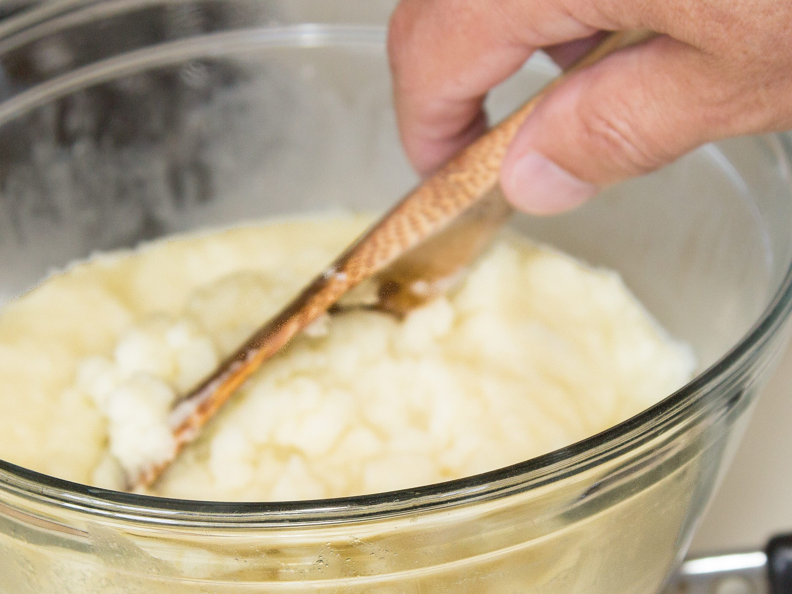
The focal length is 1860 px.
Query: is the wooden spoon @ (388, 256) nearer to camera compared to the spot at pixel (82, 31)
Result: yep
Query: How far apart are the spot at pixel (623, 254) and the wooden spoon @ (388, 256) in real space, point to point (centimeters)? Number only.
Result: 9.8
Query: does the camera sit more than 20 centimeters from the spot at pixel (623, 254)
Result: yep
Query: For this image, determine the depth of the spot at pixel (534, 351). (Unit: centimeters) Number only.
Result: 46.4
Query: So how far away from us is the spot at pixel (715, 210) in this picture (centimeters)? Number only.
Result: 48.9
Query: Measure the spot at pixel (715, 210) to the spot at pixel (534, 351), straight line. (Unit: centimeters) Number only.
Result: 6.7
